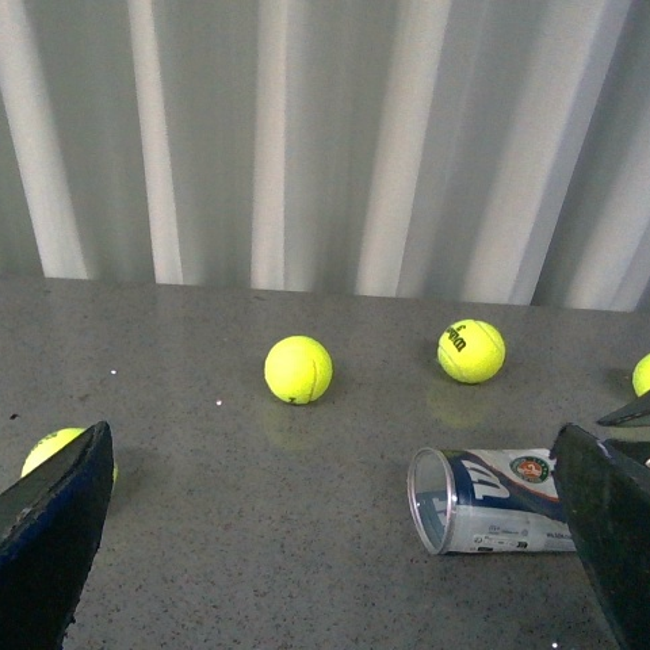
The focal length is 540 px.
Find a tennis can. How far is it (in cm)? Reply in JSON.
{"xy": [490, 500], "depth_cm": 36.6}
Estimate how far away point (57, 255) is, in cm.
74.3
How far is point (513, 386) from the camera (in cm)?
59.3
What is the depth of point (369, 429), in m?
0.52
